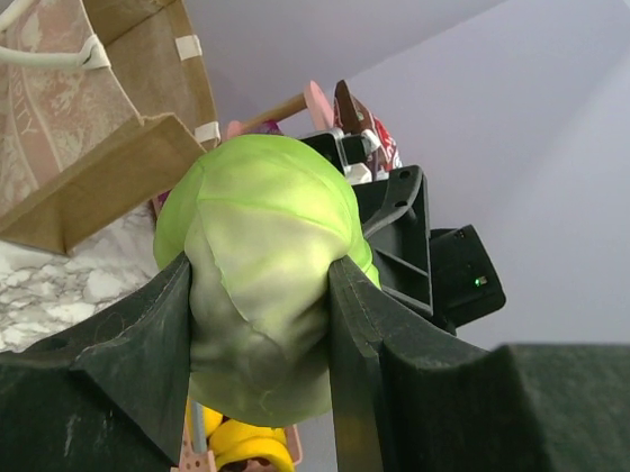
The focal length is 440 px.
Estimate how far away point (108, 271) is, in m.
0.660
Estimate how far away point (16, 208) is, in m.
0.480
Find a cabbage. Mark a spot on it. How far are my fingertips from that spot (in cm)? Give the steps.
Where the fingertips would meet: at (267, 263), depth ≈ 14.9 cm
Cabbage: at (262, 212), depth ≈ 12.4 cm
Forward = object depth − fingertip depth = 12.4 − 14.9 = -2.5 cm
Right of the fingertips ≈ 0.0 cm
Down from the fingertips ≈ -1.7 cm
Distance = √(forward² + right² + down²) = √((-2.5)² + 0.0² + (-1.7)²) = 3.0 cm
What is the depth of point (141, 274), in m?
0.724
